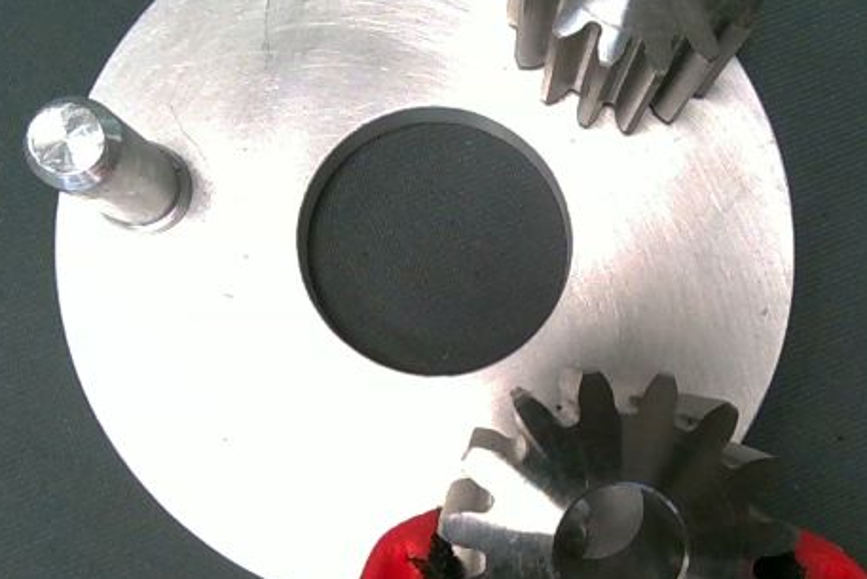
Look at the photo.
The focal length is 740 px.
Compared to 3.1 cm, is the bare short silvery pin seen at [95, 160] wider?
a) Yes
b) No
b
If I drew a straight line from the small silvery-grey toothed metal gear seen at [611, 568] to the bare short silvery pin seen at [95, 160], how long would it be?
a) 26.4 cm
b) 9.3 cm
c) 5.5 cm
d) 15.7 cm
b
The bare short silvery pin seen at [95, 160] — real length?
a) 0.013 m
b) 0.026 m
b
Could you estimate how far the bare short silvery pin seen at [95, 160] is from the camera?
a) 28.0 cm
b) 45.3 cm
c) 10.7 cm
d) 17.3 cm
c
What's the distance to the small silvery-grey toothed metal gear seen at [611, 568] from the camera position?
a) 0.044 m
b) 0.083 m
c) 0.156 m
b
